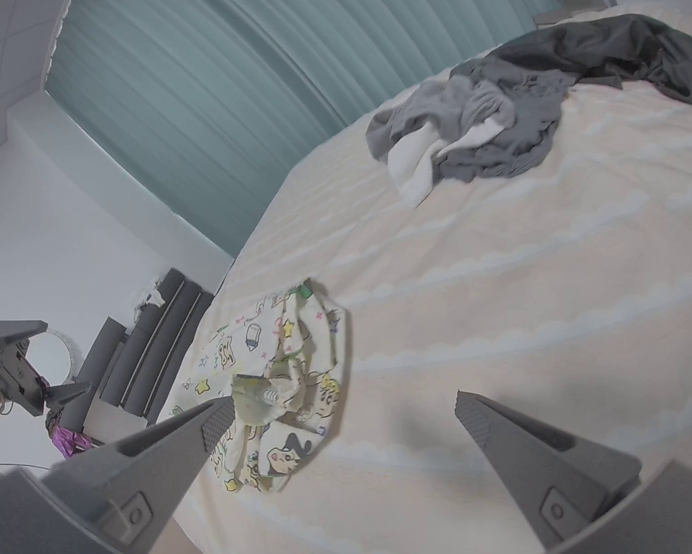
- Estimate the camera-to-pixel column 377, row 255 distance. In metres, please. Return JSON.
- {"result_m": 0.296}
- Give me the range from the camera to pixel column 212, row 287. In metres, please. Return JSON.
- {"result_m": 2.010}
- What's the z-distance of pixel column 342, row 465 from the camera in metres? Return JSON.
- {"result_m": 0.157}
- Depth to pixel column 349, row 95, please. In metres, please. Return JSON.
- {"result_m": 1.147}
